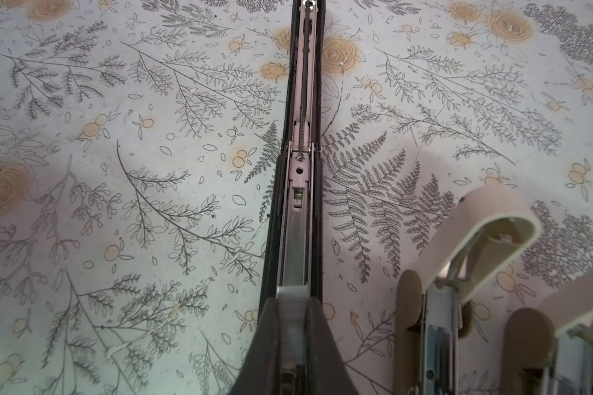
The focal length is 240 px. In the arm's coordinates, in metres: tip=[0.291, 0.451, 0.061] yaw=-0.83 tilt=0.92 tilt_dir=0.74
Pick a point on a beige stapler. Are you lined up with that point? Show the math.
Beige stapler: at (491, 226)
Spot straight below the gripper: (291, 313)
Error right in the picture ≈ 0.075 m
Error up in the picture ≈ 0.027 m
Picture right, in the arm's axes = (cos(yaw), sin(yaw)) = (cos(-0.83), sin(-0.83)) = (0.675, -0.738)
Picture up, in the arm's axes = (-sin(yaw), cos(yaw)) = (0.738, 0.675)
Move = error right × picture right + error up × picture up = 0.075 × (0.675, -0.738) + 0.027 × (0.738, 0.675) = (0.071, -0.037) m
Target = tip + move = (0.291, 0.451) + (0.071, -0.037) = (0.362, 0.414) m
Length of the move = √(0.071² + (-0.037)²) = 0.080 m
Lined up (within 0.02 m)? 0.080 ≥ 0.02, so no
